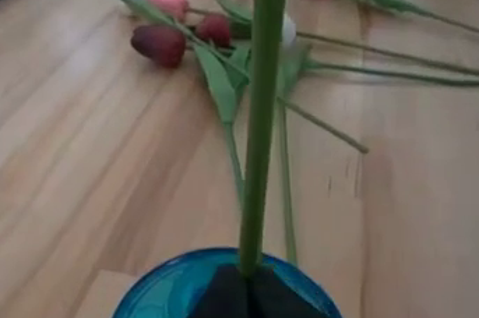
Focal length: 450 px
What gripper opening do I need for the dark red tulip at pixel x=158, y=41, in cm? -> 3.0 centimetres
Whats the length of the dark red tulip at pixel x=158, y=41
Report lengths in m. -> 0.046 metres
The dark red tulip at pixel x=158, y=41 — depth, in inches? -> 14.8 inches
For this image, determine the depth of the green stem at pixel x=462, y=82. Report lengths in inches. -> 15.3 inches
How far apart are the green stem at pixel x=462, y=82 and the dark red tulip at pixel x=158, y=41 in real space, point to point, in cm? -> 26.5 centimetres
